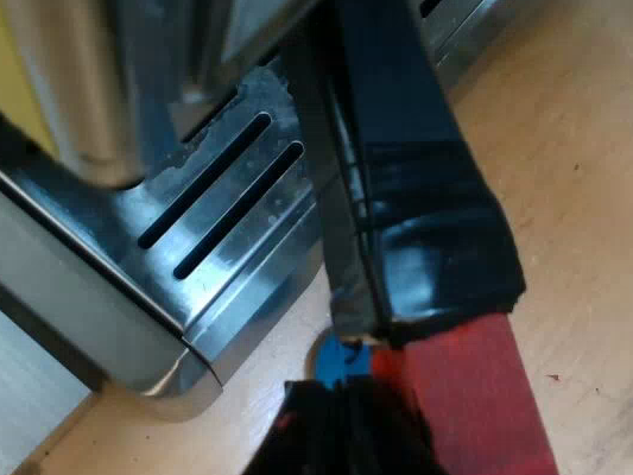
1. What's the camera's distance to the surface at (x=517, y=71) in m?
0.361
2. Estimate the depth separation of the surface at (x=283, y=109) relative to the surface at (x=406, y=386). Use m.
0.167
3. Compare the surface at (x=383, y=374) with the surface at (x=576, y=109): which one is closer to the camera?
surface at (x=383, y=374)
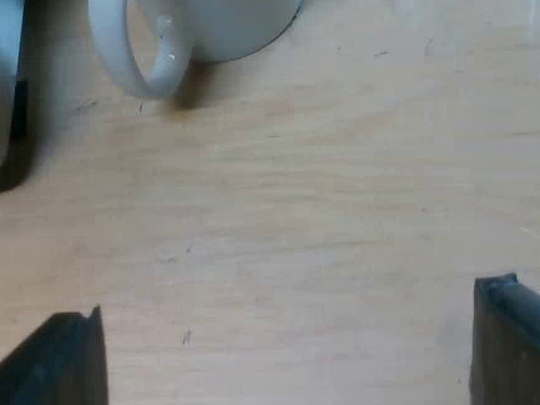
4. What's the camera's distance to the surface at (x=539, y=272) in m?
0.281
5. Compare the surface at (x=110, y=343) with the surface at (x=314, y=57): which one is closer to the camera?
surface at (x=110, y=343)
